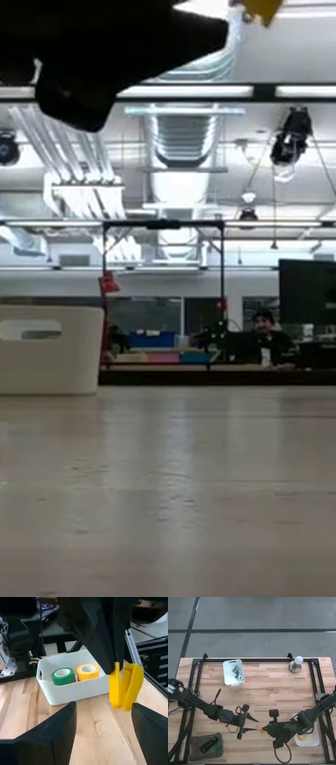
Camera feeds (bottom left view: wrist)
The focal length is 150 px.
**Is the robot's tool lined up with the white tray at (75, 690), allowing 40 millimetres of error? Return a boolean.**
false

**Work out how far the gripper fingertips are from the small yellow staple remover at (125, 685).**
About 36 millimetres.

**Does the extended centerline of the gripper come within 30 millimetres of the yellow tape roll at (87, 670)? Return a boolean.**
false

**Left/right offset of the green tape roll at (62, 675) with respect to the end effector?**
Close to 88 millimetres left.

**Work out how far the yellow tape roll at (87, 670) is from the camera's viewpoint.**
Maybe 424 millimetres.

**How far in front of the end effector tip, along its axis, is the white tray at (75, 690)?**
Close to 244 millimetres.

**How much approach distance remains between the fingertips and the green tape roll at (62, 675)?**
Approximately 298 millimetres.

